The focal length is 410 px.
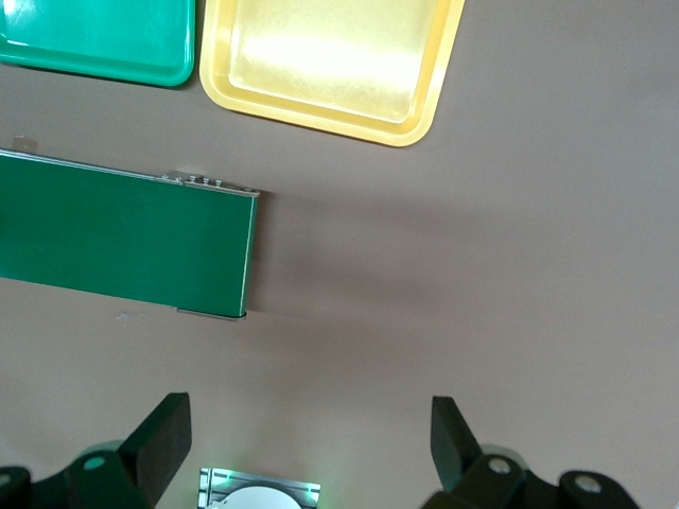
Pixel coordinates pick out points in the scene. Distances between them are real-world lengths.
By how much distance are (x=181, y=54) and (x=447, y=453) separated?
501mm

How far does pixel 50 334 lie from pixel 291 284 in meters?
0.367

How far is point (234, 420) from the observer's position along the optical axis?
0.631 m

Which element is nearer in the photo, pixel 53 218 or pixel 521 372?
pixel 53 218

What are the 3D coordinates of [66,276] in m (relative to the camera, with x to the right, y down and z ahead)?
(-0.330, 0.024, 0.486)

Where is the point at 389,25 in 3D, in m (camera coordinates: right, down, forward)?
(0.053, -0.258, 0.456)

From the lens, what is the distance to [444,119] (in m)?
0.486

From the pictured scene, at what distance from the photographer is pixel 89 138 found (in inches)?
19.87

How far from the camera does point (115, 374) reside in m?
0.612

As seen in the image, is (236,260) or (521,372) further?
(521,372)

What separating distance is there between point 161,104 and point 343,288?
0.322 metres

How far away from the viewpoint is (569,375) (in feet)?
1.935

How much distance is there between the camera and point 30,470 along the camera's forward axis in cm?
67.4

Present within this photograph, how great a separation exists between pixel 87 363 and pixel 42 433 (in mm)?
163

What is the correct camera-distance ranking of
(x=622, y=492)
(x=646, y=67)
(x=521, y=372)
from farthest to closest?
(x=521, y=372)
(x=646, y=67)
(x=622, y=492)

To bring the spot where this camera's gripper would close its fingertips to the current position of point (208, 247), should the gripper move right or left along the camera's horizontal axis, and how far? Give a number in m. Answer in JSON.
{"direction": "left", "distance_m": 0.144}

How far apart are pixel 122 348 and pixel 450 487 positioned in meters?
0.605

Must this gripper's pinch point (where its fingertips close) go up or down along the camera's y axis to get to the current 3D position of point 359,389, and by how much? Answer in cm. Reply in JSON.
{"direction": "down", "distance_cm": 13.8}

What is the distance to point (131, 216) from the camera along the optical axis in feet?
1.522

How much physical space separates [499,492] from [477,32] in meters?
0.488

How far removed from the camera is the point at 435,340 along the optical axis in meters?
0.578

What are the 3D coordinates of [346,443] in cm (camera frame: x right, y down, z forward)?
(0.6, 29.3, 63.8)

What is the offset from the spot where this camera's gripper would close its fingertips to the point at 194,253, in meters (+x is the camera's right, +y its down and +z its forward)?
(-0.161, -0.063, 0.314)

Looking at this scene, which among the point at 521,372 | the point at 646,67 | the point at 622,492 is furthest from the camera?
the point at 521,372

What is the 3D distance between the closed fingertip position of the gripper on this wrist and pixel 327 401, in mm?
478

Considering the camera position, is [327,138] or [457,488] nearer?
[457,488]

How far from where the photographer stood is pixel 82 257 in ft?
1.572
